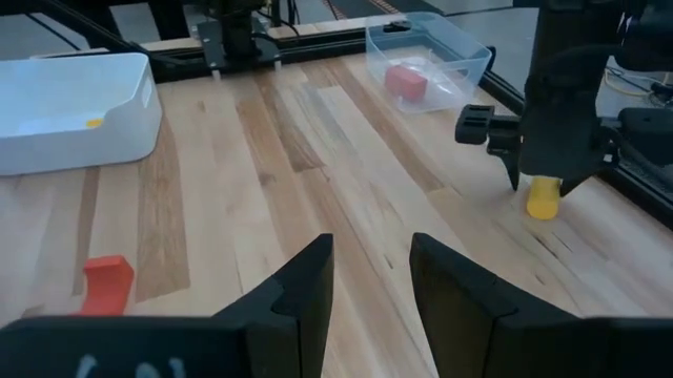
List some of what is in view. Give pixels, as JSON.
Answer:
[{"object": "clear tray", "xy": [464, 53]}]

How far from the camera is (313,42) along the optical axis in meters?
0.670

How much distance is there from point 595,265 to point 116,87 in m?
0.619

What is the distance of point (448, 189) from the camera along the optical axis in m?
0.405

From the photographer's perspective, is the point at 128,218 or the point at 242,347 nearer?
the point at 242,347

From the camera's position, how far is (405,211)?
377 mm

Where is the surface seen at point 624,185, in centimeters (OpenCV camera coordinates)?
(34.0, -0.8, 40.5)

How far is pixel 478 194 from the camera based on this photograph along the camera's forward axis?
0.399m

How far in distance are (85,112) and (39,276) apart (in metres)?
0.263

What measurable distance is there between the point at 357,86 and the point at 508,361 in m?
0.557

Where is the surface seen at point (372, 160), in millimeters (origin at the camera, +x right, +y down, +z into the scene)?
(40, -41, 439)

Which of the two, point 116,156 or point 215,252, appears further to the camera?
point 116,156

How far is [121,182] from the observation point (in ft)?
1.307

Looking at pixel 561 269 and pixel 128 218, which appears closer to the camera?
pixel 561 269

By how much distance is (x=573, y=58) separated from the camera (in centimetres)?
26.9

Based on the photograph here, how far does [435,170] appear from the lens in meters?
0.427

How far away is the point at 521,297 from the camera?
6.4 cm

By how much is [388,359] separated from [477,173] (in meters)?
0.260
